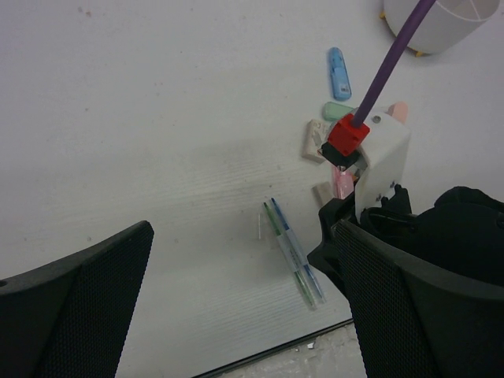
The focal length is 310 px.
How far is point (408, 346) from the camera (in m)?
0.082
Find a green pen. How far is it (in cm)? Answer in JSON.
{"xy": [284, 246], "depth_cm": 38.4}
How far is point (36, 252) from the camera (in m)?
0.318
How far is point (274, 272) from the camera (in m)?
0.375
